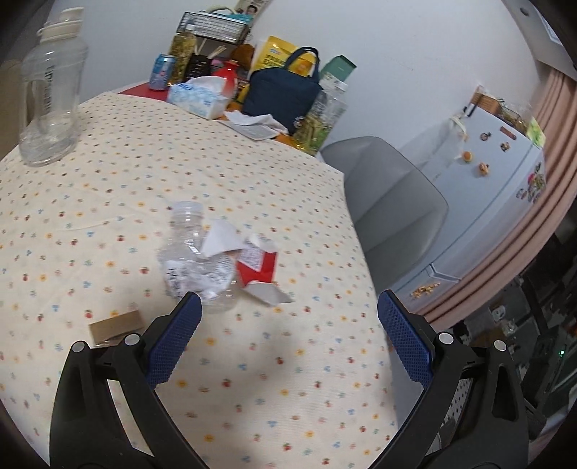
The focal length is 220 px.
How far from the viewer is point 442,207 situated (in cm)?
52.8

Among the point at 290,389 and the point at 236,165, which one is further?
the point at 236,165

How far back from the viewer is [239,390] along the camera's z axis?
145 mm

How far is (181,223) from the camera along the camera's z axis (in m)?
0.192

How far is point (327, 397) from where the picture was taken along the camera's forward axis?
17.2cm

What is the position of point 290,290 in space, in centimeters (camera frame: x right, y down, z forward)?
(0.3, 6.8, 24.9)

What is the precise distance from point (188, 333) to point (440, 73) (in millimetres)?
1346

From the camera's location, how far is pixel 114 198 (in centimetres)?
20.3

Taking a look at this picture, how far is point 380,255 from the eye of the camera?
602 mm

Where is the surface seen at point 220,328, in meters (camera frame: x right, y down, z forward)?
(-0.061, 0.087, 0.178)

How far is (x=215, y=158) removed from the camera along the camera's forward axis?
0.360 m

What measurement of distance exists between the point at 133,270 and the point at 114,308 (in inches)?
1.71

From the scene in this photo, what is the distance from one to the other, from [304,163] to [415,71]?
865 mm

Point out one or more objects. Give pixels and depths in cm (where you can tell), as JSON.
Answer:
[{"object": "fridge", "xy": [487, 173]}, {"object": "dotted tablecloth", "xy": [252, 361], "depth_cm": 17.1}, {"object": "crushed clear plastic bottle", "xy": [191, 249]}, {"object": "small brown cardboard box", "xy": [115, 325], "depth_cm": 11.0}, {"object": "clear jug", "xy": [51, 94]}, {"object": "navy bag", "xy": [285, 97], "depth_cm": 55.5}]

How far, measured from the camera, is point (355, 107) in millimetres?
886

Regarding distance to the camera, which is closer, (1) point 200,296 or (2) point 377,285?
(1) point 200,296

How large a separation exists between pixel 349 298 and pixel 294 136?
48.0 cm
